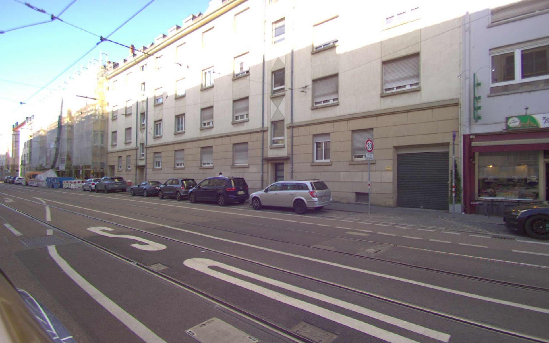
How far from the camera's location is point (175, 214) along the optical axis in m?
11.2

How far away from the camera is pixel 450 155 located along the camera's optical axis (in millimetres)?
12643

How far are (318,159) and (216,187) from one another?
20.6ft

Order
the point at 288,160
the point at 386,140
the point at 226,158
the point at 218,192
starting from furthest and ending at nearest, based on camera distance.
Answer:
1. the point at 226,158
2. the point at 288,160
3. the point at 218,192
4. the point at 386,140

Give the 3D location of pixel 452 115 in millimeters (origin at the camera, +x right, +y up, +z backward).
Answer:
(7671, 2344, -12452)

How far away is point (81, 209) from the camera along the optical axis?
12699mm

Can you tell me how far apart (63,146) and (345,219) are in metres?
49.7

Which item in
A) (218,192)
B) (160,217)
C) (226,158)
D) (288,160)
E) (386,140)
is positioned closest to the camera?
(160,217)

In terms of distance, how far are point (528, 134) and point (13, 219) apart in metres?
18.4

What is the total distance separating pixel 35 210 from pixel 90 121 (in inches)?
1172

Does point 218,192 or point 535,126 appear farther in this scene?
point 218,192

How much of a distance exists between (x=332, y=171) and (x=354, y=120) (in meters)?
2.95

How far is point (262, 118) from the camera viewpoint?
64.2ft

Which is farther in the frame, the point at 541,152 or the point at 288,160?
the point at 288,160

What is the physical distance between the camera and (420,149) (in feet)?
44.4

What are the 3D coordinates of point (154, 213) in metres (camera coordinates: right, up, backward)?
(-4.88, -1.65, -11.57)

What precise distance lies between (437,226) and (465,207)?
147 inches

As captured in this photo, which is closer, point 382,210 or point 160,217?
point 160,217

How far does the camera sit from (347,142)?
1559cm

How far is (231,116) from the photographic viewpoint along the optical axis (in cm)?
2180

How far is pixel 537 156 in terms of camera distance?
11307 millimetres

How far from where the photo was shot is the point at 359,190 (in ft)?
49.3

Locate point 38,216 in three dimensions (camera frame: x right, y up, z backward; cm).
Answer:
(-839, -156, -1007)
